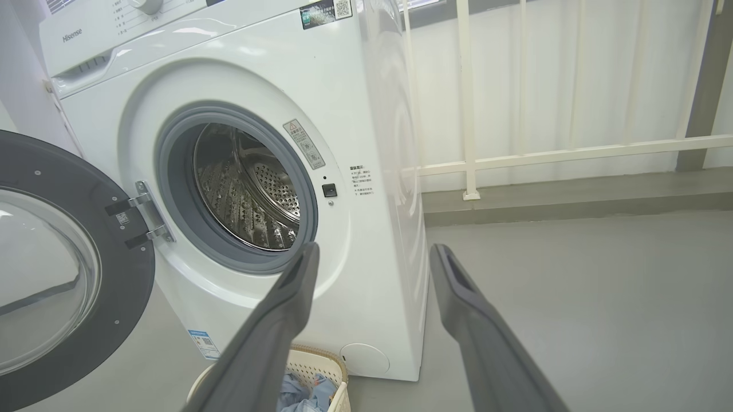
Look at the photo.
Between the surface at x=288, y=19 and the surface at x=123, y=23, what's the distance? (in cm)

27.7 centimeters or so.

What distance separates the surface at x=154, y=222 from the camera? (in cm)

56.7 centimeters.

camera to the surface at x=576, y=94 distance pls
(in cm)

The camera is 97.7 centimeters from the surface at x=576, y=94.

If you measured straight from the surface at x=71, y=16 to the surface at x=154, y=222 with a ruler, what would you get? (in cm)

Best guess: 37.6 centimeters.

